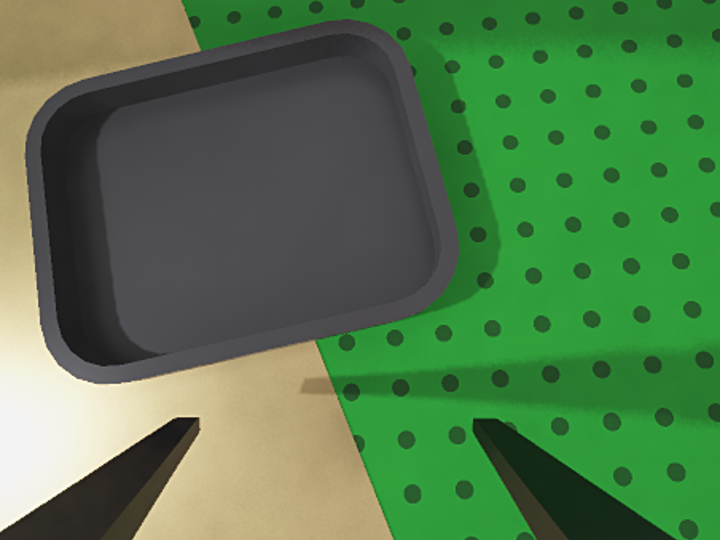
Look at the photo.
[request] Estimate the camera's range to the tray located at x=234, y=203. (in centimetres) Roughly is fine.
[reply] 16
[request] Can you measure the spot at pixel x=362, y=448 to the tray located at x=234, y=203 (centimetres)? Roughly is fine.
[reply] 10
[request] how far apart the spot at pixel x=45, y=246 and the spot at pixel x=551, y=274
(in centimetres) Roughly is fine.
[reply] 19
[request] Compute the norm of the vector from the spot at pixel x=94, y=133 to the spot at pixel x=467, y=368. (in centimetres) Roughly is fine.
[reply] 18
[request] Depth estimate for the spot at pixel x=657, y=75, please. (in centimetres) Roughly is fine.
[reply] 17
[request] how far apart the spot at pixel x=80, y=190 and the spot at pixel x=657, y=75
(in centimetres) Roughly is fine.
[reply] 24
